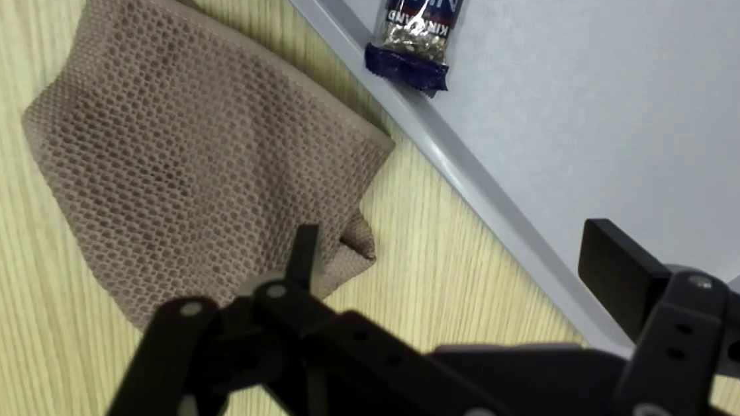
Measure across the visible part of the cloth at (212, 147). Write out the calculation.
True size ≈ 14.6 cm
Edge pixels: (110, 294), (276, 56)
Apparent size = sqrt((276 - 110)^2 + (294 - 56)^2) = 290 px
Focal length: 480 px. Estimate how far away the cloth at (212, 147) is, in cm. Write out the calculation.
Depth = focal length * true size / apparent size = 480 * 14.6 / 290 = 24.2 cm
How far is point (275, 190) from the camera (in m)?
0.23
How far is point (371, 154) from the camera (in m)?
0.25
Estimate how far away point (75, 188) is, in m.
0.24
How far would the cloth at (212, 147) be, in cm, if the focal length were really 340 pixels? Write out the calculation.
Depth = focal length * true size / apparent size = 340 * 14.6 / 290 = 17.1 cm
